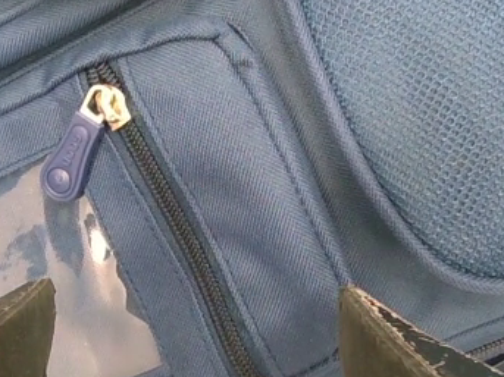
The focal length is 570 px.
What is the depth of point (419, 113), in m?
0.146
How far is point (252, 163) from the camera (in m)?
0.166
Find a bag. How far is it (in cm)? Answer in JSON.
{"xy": [197, 91], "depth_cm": 16.7}
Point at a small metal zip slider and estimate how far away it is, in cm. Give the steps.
Position in the image: (63, 176)
Opposite edges: (54, 198), (119, 89)
Span in pixels = sqrt((119 - 54)^2 + (198 - 89)^2) = 127 px
Physical span: about 4.1 cm
Depth = focal length * physical span / span in pixels = 570 * 4.1 / 127 = 18.4 cm
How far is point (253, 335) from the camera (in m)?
0.173
